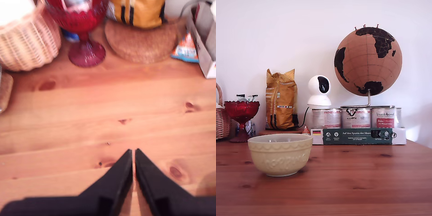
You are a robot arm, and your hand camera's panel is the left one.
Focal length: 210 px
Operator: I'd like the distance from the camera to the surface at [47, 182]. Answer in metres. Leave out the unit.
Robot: 0.356
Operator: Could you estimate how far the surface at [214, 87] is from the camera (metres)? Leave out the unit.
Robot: 0.459
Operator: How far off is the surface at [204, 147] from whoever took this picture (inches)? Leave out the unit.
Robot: 14.5
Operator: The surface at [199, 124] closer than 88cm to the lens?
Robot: Yep
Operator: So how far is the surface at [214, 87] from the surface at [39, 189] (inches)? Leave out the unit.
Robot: 16.2
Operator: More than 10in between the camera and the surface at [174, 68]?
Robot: Yep
